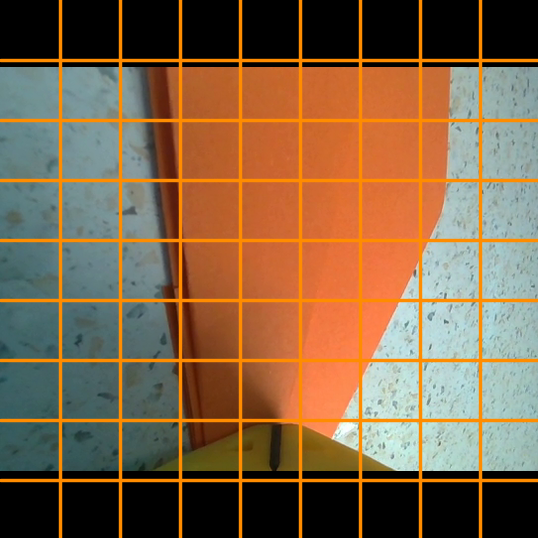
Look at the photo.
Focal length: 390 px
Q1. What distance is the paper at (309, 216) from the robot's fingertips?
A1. 0.055 m away.

